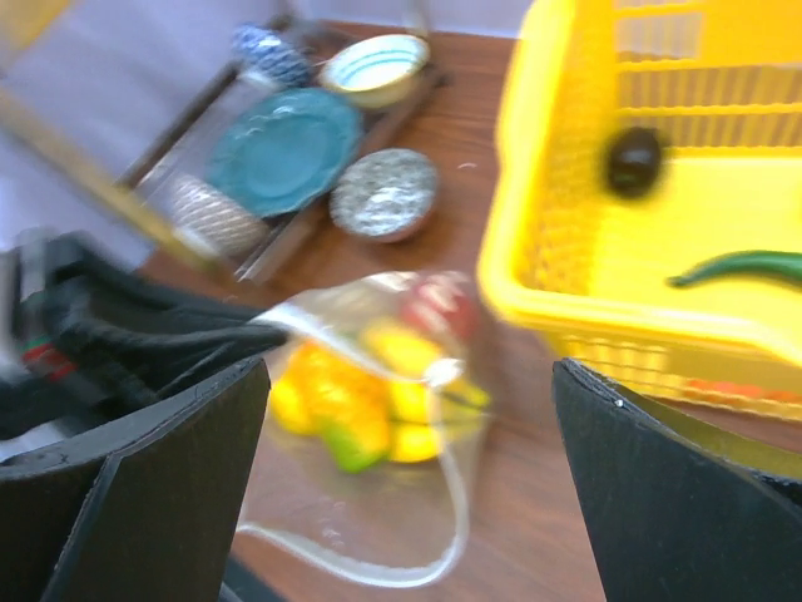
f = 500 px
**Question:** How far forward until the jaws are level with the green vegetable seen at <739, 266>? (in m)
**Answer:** 0.215 m

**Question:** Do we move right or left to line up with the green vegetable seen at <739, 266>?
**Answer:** Right

